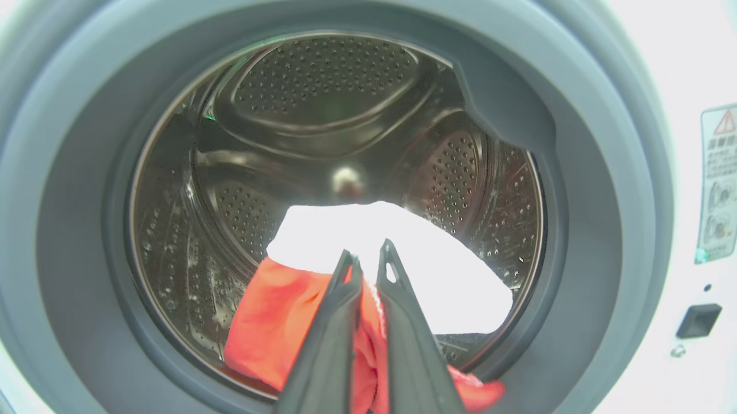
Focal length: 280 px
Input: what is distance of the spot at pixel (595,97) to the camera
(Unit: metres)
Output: About 0.101 metres
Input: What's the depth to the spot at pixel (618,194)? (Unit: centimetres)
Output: About 11.5 centimetres
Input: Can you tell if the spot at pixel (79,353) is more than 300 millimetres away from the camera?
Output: No
